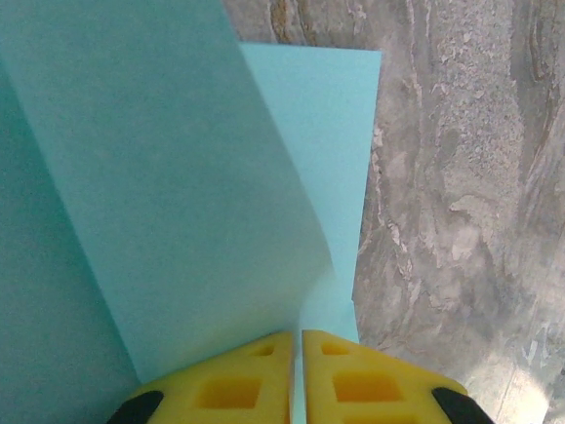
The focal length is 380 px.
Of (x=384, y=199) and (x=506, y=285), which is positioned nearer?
(x=384, y=199)

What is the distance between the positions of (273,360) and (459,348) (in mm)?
145

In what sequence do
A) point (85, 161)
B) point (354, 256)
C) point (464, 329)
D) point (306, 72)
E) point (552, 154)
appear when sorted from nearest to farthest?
point (85, 161) → point (306, 72) → point (354, 256) → point (464, 329) → point (552, 154)

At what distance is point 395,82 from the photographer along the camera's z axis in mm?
95

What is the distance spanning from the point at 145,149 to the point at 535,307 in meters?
0.312

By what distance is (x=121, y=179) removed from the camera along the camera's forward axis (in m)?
0.057

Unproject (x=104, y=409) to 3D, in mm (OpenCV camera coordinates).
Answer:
(-30, 34, 65)

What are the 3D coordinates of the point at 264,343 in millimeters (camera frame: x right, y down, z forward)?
(-4, 28, 82)

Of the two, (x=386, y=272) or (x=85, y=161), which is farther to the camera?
(x=386, y=272)

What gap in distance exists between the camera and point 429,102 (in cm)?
10.8

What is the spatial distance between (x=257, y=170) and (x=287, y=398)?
40mm

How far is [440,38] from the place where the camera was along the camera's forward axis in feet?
0.339

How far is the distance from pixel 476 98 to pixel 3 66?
5.12 inches

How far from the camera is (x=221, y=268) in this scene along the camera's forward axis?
7.3 centimetres

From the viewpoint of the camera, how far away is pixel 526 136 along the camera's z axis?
0.169 m

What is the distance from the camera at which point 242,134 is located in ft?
0.225

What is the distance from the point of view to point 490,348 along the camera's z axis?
0.729 ft

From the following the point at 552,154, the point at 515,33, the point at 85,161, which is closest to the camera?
the point at 85,161

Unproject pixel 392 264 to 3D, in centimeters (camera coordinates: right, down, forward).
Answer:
(3.4, 1.6, 11.8)

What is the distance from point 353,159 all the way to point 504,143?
99 mm

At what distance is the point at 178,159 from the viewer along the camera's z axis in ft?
0.203

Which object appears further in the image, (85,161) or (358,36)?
(358,36)

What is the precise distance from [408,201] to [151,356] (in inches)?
3.22
